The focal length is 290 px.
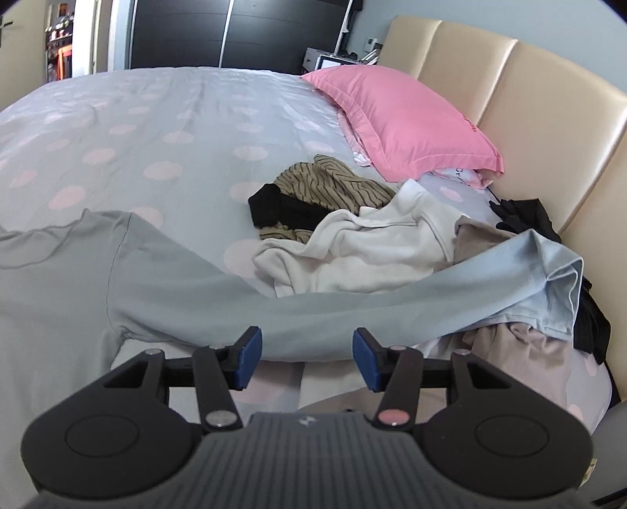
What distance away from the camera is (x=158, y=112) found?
65.6cm

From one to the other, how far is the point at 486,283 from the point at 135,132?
28.60 inches

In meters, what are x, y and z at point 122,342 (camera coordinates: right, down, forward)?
(-0.186, 0.078, 0.245)

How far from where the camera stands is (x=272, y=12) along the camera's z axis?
162.3 cm

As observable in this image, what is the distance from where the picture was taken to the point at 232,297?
0.317 meters

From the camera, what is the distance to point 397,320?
0.764ft

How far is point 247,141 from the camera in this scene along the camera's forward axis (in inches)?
23.92

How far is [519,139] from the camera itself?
0.641 m

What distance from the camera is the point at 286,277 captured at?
0.324 meters

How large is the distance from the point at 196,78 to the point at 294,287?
1127 millimetres

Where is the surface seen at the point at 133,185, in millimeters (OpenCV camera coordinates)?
(-291, -131, 417)

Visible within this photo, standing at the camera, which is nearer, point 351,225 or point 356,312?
point 356,312

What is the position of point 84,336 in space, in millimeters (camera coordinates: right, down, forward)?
(-229, 74, 230)

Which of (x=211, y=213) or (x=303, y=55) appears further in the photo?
(x=303, y=55)

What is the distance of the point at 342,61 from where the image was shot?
1.421 metres

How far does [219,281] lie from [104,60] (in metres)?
3.791

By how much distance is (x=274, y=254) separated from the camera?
1.068ft

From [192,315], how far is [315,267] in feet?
0.478

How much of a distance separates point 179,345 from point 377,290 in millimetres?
207

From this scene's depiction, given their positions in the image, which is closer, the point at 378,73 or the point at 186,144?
the point at 186,144

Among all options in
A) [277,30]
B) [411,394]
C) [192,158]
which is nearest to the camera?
[411,394]

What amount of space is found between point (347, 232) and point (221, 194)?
0.743 ft

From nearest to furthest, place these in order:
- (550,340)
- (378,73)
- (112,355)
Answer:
(550,340), (112,355), (378,73)
